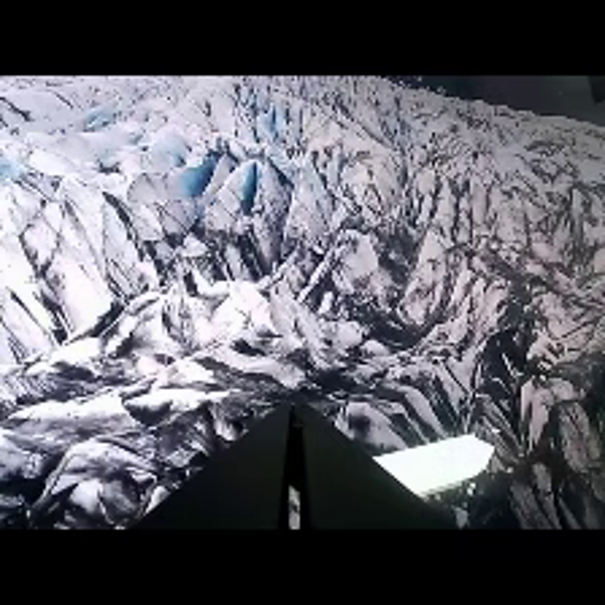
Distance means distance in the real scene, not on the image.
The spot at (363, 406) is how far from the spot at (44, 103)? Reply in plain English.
The spot at (363, 406) lies at a distance from the spot at (44, 103) of about 0.375 m.

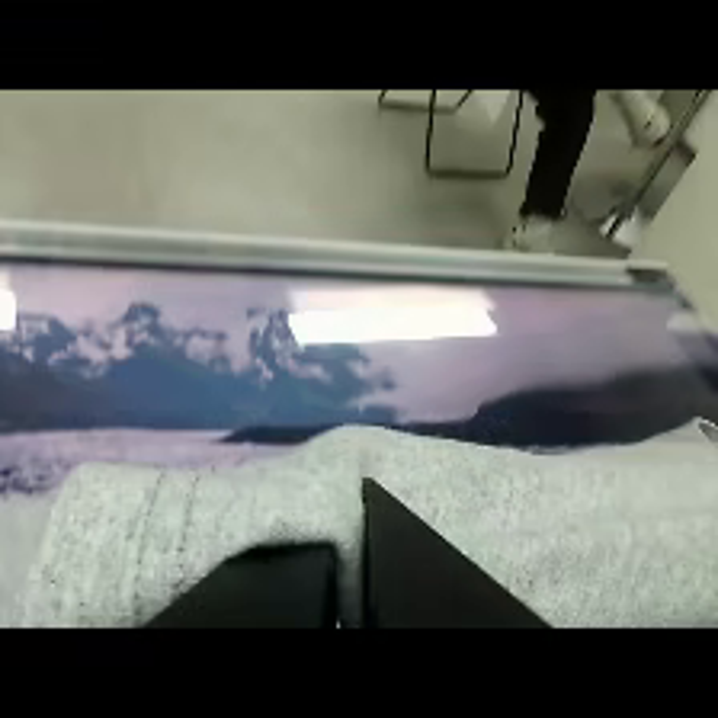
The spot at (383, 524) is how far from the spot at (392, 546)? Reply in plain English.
The spot at (383, 524) lies at a distance from the spot at (392, 546) of about 0.009 m.

